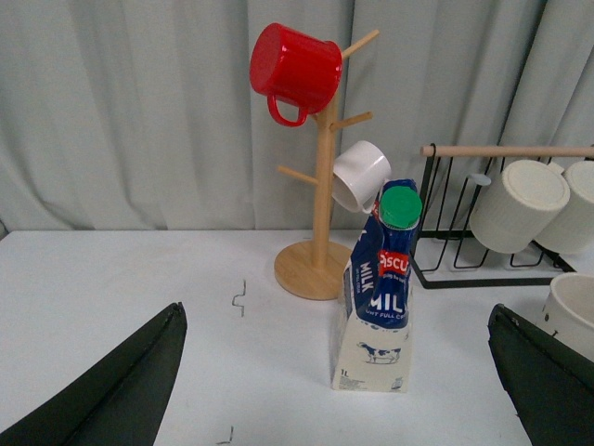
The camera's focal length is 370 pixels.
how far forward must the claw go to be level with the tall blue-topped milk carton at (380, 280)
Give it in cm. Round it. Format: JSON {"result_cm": 14}
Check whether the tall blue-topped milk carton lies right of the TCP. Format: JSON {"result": true}
